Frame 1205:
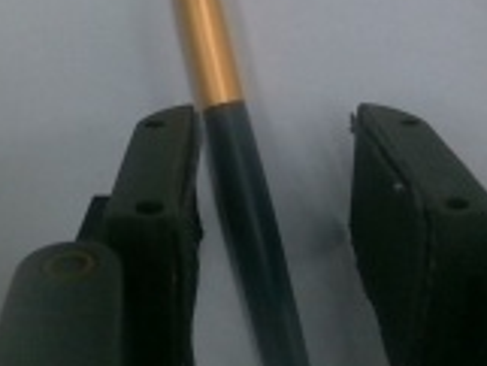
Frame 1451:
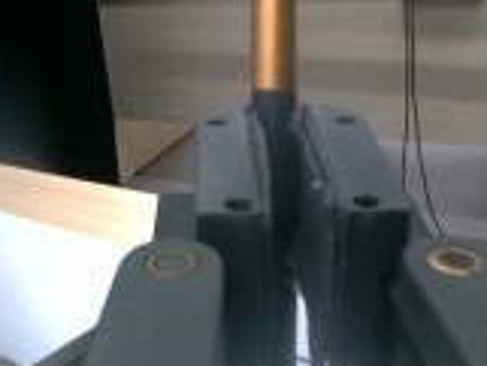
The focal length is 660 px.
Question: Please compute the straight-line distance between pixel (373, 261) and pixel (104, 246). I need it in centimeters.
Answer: roughly 42.2 cm

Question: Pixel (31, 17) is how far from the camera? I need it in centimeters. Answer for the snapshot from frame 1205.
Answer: roughly 11.8 cm

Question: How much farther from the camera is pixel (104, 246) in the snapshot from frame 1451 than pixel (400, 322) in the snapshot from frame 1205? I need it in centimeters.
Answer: 40.3 cm

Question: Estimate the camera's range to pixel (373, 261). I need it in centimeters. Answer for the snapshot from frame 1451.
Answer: roughly 7.9 cm

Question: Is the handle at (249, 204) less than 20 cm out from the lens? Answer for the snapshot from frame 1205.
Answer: yes

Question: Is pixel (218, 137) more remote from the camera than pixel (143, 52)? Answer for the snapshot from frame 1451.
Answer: no

